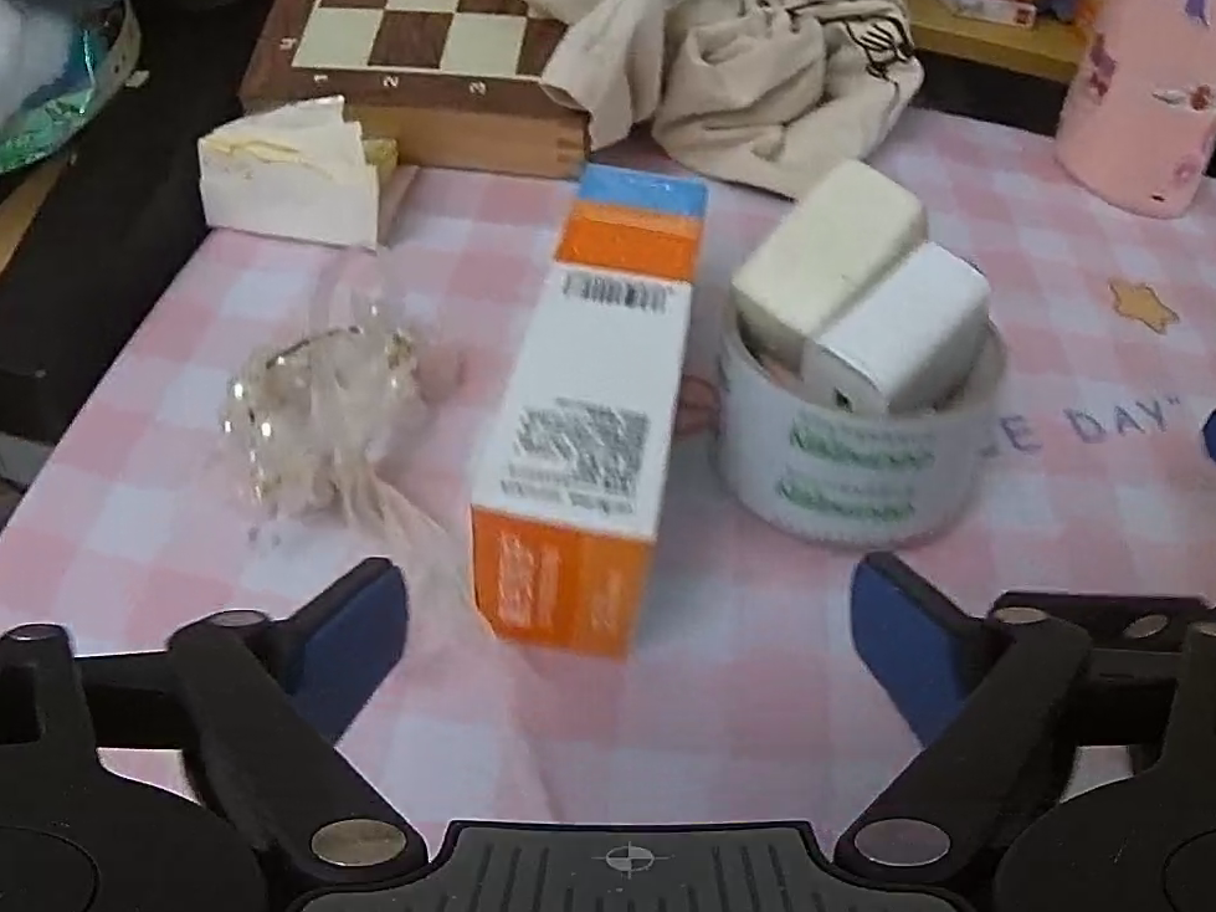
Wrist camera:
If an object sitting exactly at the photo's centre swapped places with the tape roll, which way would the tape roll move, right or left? left
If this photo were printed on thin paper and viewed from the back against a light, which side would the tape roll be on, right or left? left
